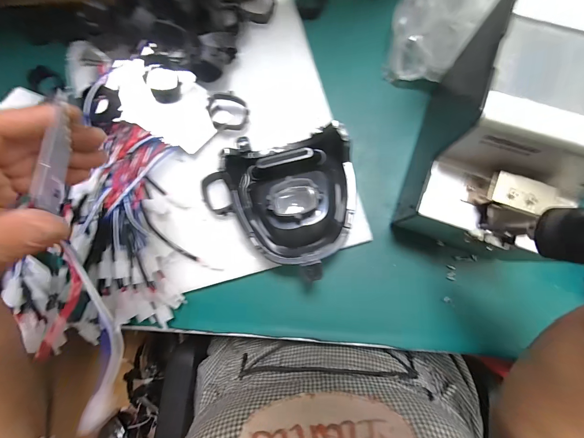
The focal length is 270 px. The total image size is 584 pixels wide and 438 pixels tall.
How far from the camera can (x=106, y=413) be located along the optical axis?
223mm

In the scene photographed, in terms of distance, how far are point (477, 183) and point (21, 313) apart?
47.5cm

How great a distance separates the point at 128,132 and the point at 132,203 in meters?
0.090

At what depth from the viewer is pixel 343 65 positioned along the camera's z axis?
1.124 ft

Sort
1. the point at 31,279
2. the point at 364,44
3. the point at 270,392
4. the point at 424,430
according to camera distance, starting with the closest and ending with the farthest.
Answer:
the point at 424,430 < the point at 270,392 < the point at 31,279 < the point at 364,44

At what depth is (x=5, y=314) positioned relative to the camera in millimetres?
195

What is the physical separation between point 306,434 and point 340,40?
1.385ft

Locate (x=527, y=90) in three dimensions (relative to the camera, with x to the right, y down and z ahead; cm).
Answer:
(15.7, -8.6, 18.1)

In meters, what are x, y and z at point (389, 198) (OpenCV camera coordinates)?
(0.116, -0.024, 0.321)

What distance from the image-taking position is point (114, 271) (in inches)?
11.48

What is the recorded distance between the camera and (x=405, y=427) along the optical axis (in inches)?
7.94

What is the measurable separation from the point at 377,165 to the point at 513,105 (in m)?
0.153

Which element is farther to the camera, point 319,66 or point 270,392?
point 319,66

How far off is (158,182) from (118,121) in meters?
0.086

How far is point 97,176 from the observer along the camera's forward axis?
308 mm

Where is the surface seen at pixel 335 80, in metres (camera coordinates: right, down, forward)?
(0.055, -0.173, 0.339)

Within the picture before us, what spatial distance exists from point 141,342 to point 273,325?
3.243 ft

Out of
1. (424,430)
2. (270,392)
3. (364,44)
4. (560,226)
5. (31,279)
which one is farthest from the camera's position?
(364,44)

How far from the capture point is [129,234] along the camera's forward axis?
11.80 inches

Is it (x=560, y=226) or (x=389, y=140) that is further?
(x=389, y=140)

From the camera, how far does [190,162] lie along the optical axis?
0.332 m

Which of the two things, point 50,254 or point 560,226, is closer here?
point 560,226

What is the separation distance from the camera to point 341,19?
355mm
